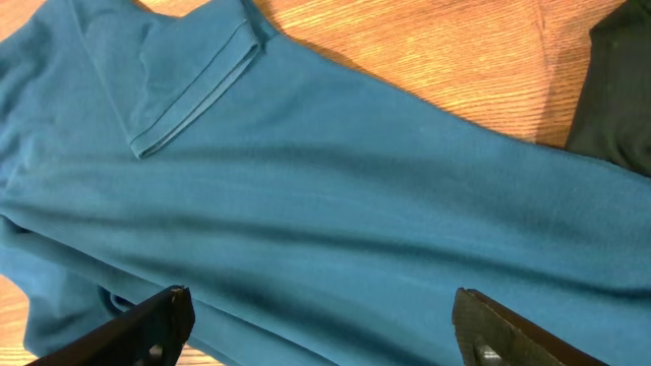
**The blue garment at 227,169 stays put; if you carried the dark cloth at 608,137 there, would you move it right or left across the image?**
Left.

**Does sliding the dark cloth at 608,137 across to the blue garment at 227,169 bring it closer to the camera or take it farther from the camera?**
Farther.

**To decrease the distance from the dark cloth at 608,137, which vertical direction in the image should the gripper take?**
Up.

